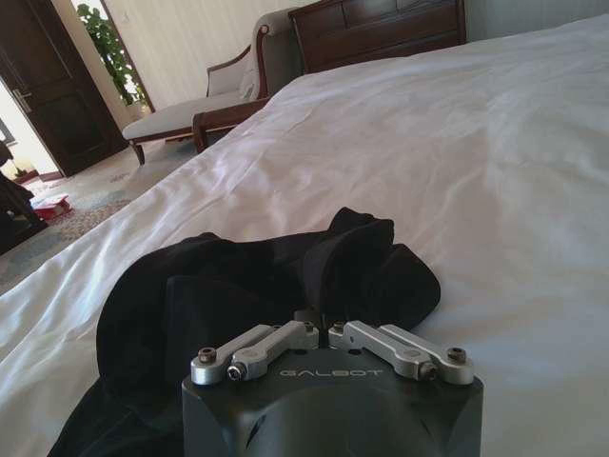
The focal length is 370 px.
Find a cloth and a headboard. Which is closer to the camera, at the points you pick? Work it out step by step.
Cloth: pixel (193, 294), depth: about 25.9 cm
Headboard: pixel (341, 32), depth: about 256.8 cm
Comparison: 25.9 < 256.8
Closer: cloth
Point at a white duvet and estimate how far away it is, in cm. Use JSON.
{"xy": [474, 143], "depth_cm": 49.4}
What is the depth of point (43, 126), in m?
3.936
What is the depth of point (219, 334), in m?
0.239
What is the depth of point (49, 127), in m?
3.991
